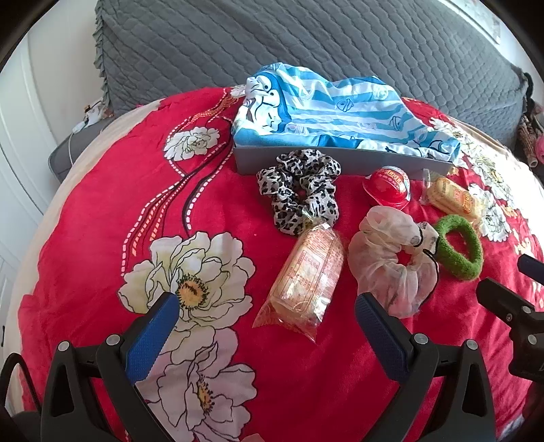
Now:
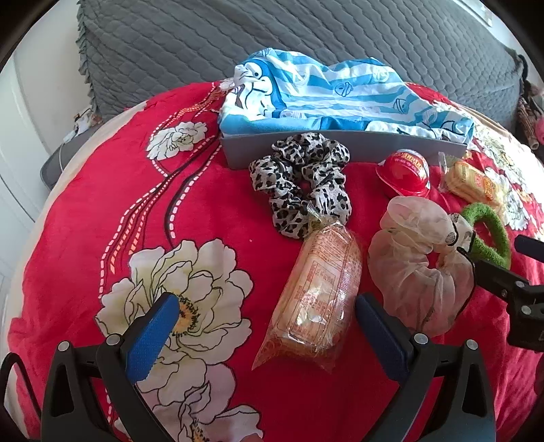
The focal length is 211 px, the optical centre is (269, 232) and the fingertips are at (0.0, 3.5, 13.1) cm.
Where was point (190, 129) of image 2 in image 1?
[204, 134]
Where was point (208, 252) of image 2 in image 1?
[218, 242]
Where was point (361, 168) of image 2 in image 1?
[350, 180]
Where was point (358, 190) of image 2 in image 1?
[346, 199]
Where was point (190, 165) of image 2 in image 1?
[204, 167]
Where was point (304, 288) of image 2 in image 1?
[294, 269]
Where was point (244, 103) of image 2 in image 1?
[254, 115]
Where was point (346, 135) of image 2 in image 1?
[339, 152]
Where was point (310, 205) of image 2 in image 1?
[305, 209]
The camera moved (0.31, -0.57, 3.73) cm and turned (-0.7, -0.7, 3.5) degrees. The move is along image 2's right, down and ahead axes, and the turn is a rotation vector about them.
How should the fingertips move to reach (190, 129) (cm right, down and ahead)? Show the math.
In image 1: (204, 134)
Lens distortion: too large to triangulate
Depth by eye ≈ 25.7 cm
Right of the camera ≈ -11.1 cm
Down from the camera ≈ -14.7 cm
Offset = (right, down, depth) - fingertips = (-11.1, -14.7, 25.7) - (0.0, 3.5, 13.1) = (-11.1, -18.2, 12.6) cm
Between the fingers? no
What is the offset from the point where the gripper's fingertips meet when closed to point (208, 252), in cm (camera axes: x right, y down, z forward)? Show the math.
In image 1: (218, 242)
Lens distortion: too large to triangulate
Depth by eye ≈ 15.6 cm
Right of the camera ≈ -4.7 cm
Down from the camera ≈ 1.5 cm
Offset = (right, down, depth) - fingertips = (-4.7, 1.5, 15.6) - (0.0, 3.5, 13.1) = (-4.7, -2.0, 2.5) cm
Between the fingers? no
